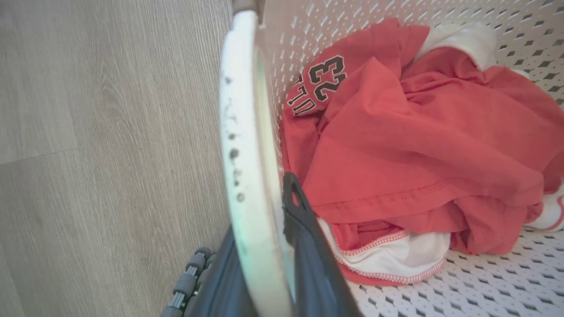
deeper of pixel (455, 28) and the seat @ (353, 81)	No seat in this image.
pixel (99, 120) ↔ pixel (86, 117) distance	2.3 centimetres.
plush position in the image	Not in this picture.
